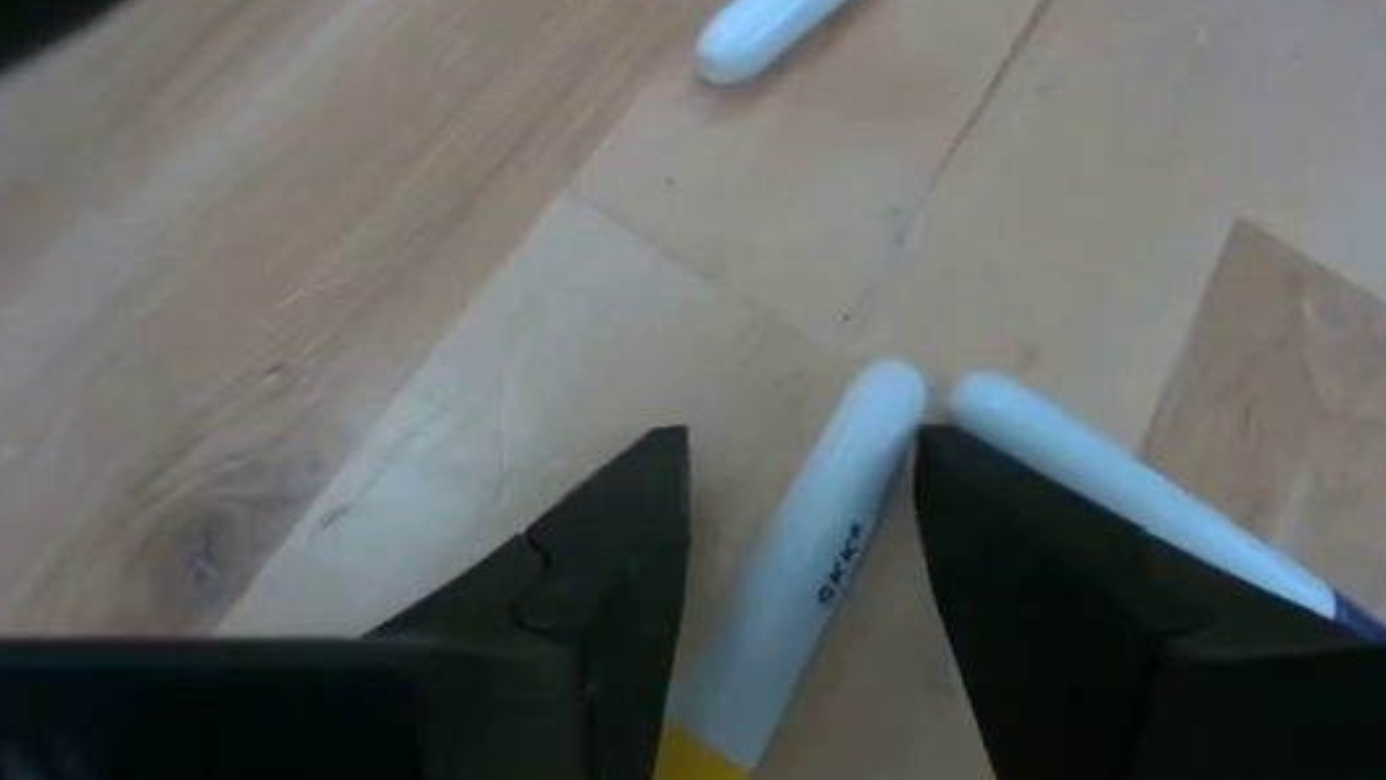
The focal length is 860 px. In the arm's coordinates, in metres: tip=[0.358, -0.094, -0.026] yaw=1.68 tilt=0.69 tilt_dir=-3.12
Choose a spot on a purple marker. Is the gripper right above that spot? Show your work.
Purple marker: pixel (1121, 494)
Spot straight below the gripper: (808, 470)
Gap right in the picture ≈ 0.028 m
Gap up in the picture ≈ -0.006 m
Picture right, in the arm's axes = (cos(yaw), sin(yaw)) = (cos(1.68), sin(1.68)) = (-0.109, 0.994)
Picture up, in the arm's axes = (-sin(yaw), cos(yaw)) = (-0.994, -0.109)
Move = gap right × picture right + gap up × picture up = 0.028 × (-0.109, 0.994) + (-0.006) × (-0.994, -0.109) = (0.003, 0.028) m
Target = tip + move = (0.358, -0.094) + (0.003, 0.028) = (0.361, -0.066) m
Length of the move = √(0.003² + 0.028²) = 0.028 m
Lined up (within 0.02 m)? 0.028 ≥ 0.02, so no
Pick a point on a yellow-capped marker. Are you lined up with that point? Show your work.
Yellow-capped marker: pixel (810, 557)
Spot straight below the gripper: (808, 470)
Gap right in the picture ≈ -0.003 m
Gap up in the picture ≈ -0.012 m
Picture right, in the arm's axes = (cos(yaw), sin(yaw)) = (cos(1.68), sin(1.68)) = (-0.109, 0.994)
Picture up, in the arm's axes = (-sin(yaw), cos(yaw)) = (-0.994, -0.109)
Move = gap right × picture right + gap up × picture up = -0.003 × (-0.109, 0.994) + (-0.012) × (-0.994, -0.109) = (0.012, -0.002) m
Target = tip + move = (0.358, -0.094) + (0.012, -0.002) = (0.370, -0.096) m
Length of the move = √(0.012² + (-0.002)²) = 0.012 m
Lined up (within 0.02 m)? 0.012 < 0.02, so yes
